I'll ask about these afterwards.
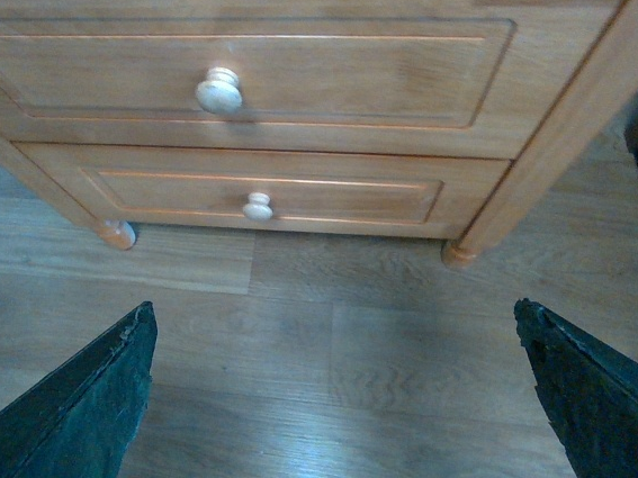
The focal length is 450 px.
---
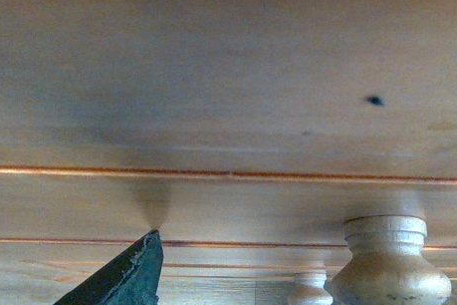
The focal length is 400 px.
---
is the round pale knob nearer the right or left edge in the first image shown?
left
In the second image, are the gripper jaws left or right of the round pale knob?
left
